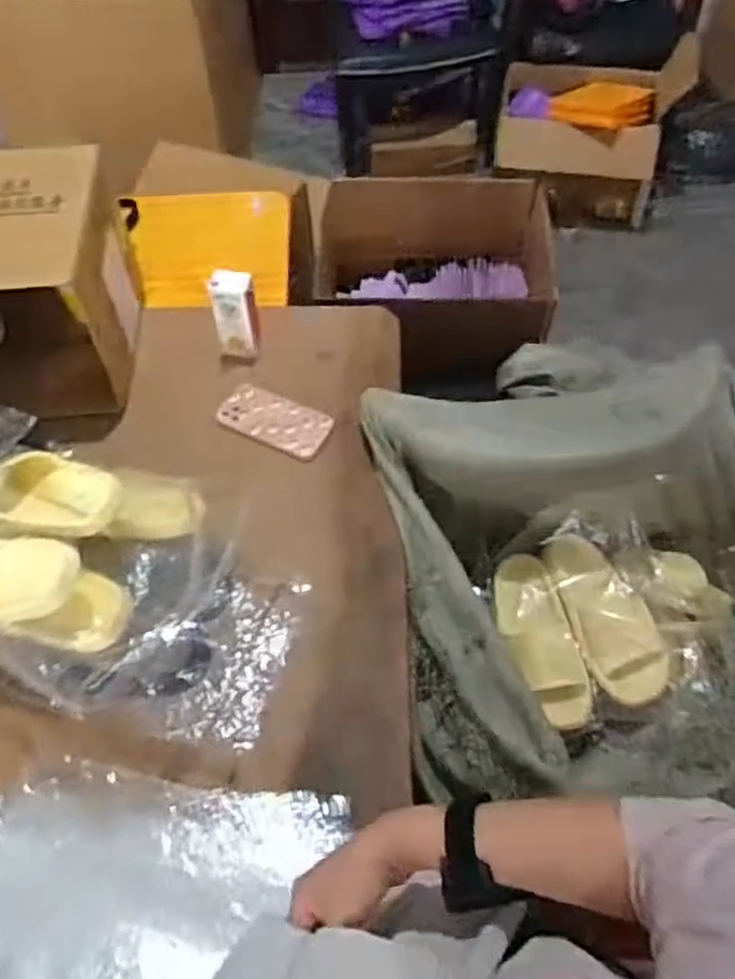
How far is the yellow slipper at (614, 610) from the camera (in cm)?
96.2
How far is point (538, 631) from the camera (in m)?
0.939
